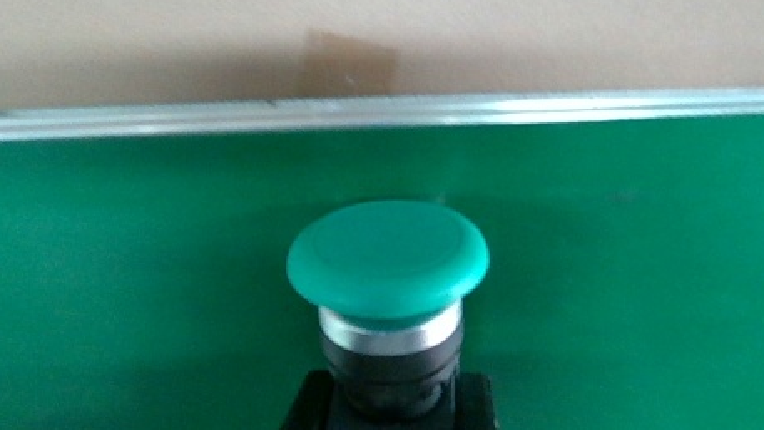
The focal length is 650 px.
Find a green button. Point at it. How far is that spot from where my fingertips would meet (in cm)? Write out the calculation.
Where the fingertips would meet: pixel (401, 414), depth ≈ 16.4 cm
Green button: pixel (382, 260), depth ≈ 12.5 cm
Forward = object depth − fingertip depth = 12.5 − 16.4 = -3.9 cm
Right of the fingertips ≈ -0.1 cm
Down from the fingertips ≈ -4.4 cm
Distance = √(forward² + right² + down²) = √((-3.9)² + (-0.1)² + (-4.4)²) = 5.9 cm
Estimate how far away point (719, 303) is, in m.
0.163
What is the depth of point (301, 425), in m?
0.131
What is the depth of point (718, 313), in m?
0.164
